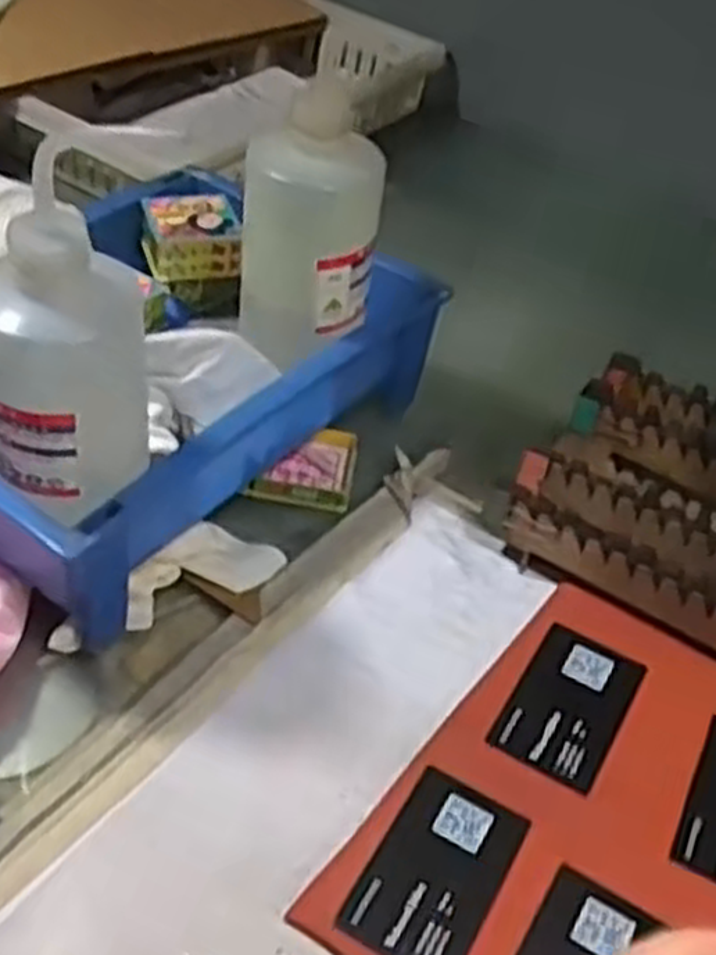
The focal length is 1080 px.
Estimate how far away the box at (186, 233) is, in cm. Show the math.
Endpoints: (141, 240), (241, 240)
Actual span ≈ 6.2 cm
Span in the image = 241 - 141 = 100 px
Depth = focal length * actual span / span in the image = 1080 * 6.2 / 100 = 67.0 cm
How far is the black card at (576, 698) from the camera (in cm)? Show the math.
Endpoints: (598, 644), (536, 769)
Actual span ≈ 6.6 cm
Span in the image = sqrt((598 - 536)^2 + (769 - 644)^2) = 140 px
Depth = focal length * actual span / span in the image = 1080 * 6.6 / 140 = 50.9 cm
